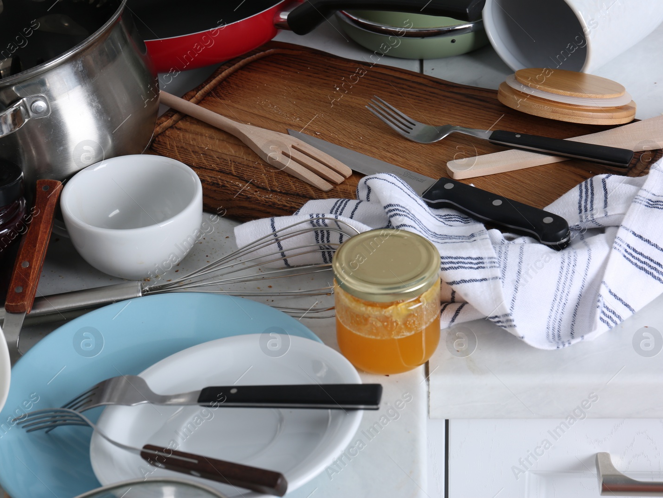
Prompt: Tell me how wide the wire whisk at (267, 260) is.
[a] 0.025 metres [b] 0.054 metres [c] 0.012 metres
Response: [b] 0.054 metres

Prompt: Work out how long the metal fork at (233, 396) is.
[a] 0.607 metres [b] 0.327 metres [c] 0.176 metres
Response: [c] 0.176 metres

Prompt: The chef's knife at (458, 197): how long?
[a] 0.021 metres [b] 0.045 metres [c] 0.212 metres [d] 0.098 metres
Response: [c] 0.212 metres

